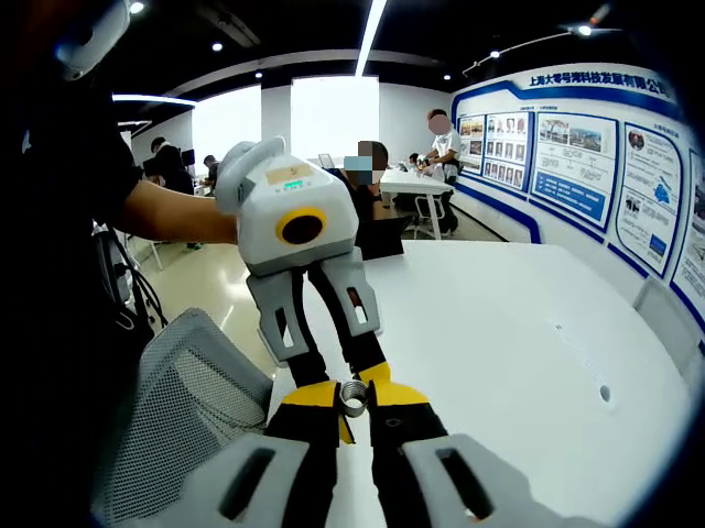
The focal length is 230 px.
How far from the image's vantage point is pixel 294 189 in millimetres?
109

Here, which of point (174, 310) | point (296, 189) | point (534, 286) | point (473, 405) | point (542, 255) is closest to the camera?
point (296, 189)

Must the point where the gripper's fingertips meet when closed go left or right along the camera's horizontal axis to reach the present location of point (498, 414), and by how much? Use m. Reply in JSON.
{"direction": "right", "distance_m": 0.200}

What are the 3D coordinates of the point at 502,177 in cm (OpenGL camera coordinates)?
(206.5, 133.7, -262.3)

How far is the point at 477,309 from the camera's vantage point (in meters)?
0.454

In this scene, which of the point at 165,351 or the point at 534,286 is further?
the point at 534,286

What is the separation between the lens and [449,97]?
3491 millimetres

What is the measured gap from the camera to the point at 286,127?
3.695 meters

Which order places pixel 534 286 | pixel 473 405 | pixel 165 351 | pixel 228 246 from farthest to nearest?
pixel 228 246
pixel 534 286
pixel 473 405
pixel 165 351

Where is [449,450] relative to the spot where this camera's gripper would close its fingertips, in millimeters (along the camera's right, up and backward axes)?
(22, 12, 79)

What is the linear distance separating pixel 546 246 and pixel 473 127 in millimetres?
3476

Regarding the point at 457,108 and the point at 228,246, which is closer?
the point at 228,246

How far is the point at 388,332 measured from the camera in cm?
40.6

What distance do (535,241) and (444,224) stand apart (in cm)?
118.4

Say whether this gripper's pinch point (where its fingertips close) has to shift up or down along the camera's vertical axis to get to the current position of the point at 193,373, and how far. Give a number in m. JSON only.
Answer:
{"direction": "down", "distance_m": 0.058}

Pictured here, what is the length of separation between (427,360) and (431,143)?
471.2cm

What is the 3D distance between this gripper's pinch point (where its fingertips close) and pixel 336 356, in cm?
24.7

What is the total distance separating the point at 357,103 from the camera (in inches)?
141.43

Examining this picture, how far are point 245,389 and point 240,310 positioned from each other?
1550mm

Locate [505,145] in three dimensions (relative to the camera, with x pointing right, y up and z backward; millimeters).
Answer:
(2053, 1752, -2387)

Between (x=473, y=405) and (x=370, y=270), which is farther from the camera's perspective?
(x=370, y=270)

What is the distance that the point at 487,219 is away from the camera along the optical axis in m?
3.168

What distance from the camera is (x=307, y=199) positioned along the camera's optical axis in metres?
0.112

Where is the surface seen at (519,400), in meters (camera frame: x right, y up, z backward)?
(0.251, -0.200, -0.252)

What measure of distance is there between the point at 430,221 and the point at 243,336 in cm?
216.9

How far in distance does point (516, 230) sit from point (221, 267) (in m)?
3.570

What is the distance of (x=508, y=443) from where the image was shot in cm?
19.6
